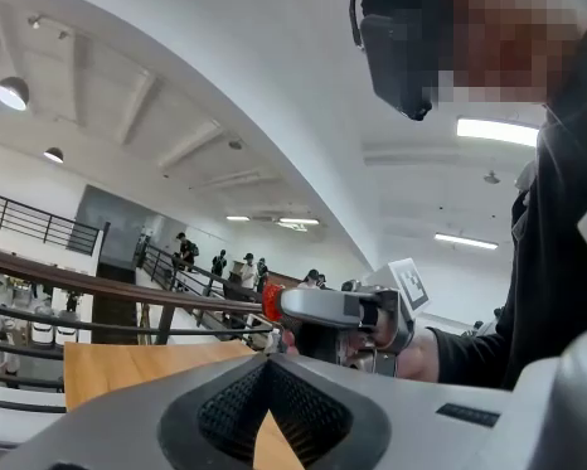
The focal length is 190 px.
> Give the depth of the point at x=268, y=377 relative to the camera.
approx. 3.4 inches
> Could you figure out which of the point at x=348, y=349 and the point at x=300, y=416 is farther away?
the point at x=348, y=349
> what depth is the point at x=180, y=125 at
approx. 92.6 inches
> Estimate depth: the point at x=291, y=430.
approx. 2.7 inches
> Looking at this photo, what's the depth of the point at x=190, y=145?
approx. 104.0 inches
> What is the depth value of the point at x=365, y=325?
approx. 7.1 inches
